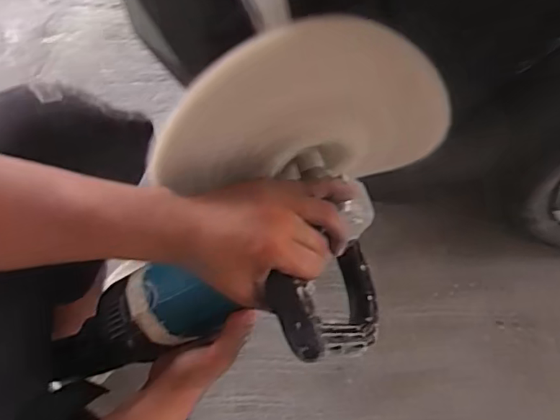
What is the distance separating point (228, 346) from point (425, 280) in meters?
0.490

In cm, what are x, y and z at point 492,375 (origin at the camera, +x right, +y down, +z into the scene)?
(33.3, 26.0, 81.6)

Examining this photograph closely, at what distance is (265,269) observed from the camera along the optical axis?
39.1cm

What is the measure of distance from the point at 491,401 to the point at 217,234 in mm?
620

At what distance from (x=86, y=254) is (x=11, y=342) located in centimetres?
14.0

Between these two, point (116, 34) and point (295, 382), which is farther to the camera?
point (116, 34)

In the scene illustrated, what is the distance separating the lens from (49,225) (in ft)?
1.286

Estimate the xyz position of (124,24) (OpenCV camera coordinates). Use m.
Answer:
(-0.316, -0.380, 1.112)

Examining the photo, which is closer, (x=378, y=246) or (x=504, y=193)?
(x=504, y=193)

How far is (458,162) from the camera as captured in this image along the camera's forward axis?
57.4cm

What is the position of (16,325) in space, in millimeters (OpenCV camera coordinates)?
(-231, 102, 487)

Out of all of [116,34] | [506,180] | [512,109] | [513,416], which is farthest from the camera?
[116,34]

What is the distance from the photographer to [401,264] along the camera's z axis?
0.858 metres

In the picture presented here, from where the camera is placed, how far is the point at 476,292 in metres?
0.860

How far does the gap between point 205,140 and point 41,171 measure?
12.2 cm

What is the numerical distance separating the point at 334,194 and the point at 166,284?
0.574 ft

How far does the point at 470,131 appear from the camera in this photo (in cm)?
51.1

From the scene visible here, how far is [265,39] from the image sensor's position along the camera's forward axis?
370 millimetres

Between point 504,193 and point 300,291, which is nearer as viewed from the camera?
point 300,291

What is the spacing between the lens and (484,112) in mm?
478

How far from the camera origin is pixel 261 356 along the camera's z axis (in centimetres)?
85.2

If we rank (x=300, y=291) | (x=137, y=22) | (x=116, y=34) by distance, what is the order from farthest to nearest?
(x=116, y=34) > (x=137, y=22) > (x=300, y=291)

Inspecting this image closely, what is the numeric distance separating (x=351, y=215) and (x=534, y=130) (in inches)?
8.95
